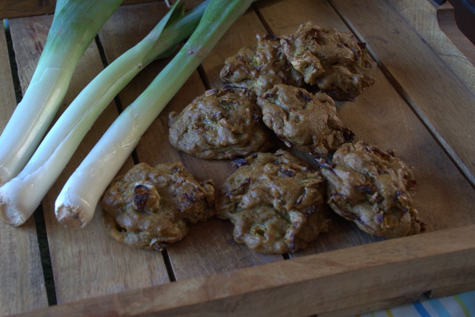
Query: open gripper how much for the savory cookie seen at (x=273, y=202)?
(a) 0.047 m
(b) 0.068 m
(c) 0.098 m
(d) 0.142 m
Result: b
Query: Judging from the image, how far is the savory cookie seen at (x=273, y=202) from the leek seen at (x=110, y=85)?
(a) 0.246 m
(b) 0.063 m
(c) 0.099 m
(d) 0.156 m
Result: d
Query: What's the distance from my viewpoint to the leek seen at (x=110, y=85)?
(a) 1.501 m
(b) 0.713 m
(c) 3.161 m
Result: b
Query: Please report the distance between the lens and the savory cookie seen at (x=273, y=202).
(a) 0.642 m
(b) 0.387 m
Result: a
